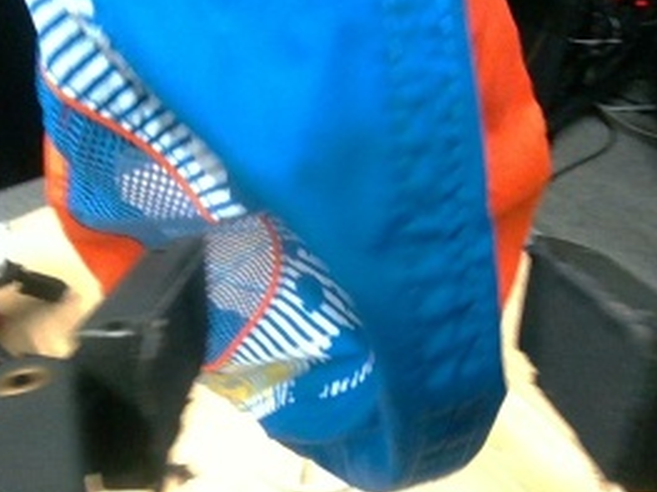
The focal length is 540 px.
From where the picture was taken, the point at [211, 483] is about 0.391 metres away.
A string stretched from the point at [211, 483] to the point at [36, 136] would measure 1.236 metres.
Relative to the camera, the point at [13, 143] is deeper than the point at [523, 440] by 0.906 metres.
